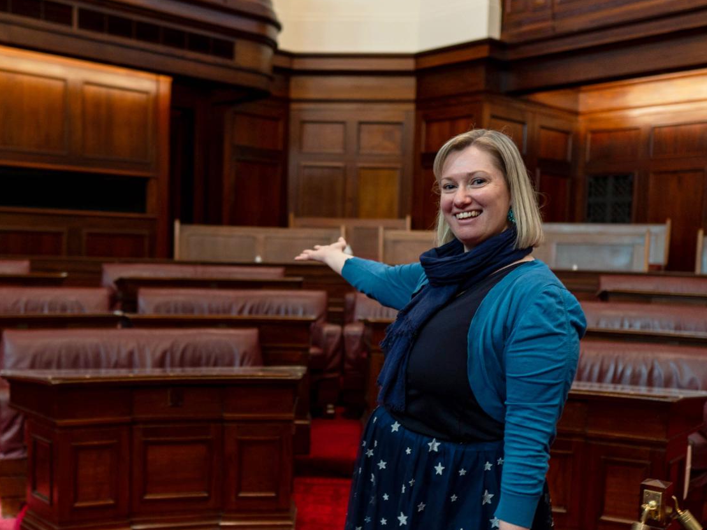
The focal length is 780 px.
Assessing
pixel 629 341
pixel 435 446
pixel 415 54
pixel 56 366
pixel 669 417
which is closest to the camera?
pixel 435 446

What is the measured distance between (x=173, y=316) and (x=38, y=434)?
1508 millimetres

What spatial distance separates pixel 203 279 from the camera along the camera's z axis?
5.70 metres

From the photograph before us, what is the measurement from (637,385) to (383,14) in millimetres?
7547

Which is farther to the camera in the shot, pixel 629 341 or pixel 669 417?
pixel 629 341

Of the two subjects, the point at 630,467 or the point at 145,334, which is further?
the point at 145,334

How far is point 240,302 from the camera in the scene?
5156 mm

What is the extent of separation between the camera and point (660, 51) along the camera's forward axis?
27.8 ft

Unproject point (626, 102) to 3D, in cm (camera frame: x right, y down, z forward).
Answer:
(357, -213, 1090)

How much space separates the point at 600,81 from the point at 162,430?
7323 mm

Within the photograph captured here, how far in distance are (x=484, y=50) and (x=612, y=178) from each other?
114 inches

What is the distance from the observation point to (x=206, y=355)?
3776 mm

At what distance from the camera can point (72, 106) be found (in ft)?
25.6

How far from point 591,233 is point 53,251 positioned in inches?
212

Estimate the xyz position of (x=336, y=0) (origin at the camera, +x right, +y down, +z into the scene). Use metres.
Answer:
(-0.24, -3.39, 10.32)

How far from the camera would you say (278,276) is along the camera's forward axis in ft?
21.8

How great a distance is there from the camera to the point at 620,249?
26.3 feet

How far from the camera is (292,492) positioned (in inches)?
132

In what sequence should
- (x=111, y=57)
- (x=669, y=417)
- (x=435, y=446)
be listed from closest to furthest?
1. (x=435, y=446)
2. (x=669, y=417)
3. (x=111, y=57)

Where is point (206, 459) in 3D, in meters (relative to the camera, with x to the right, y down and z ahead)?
(-0.59, 0.78, 3.04)

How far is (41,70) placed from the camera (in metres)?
7.55

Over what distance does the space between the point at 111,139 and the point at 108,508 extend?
5951mm

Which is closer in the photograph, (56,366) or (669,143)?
(56,366)
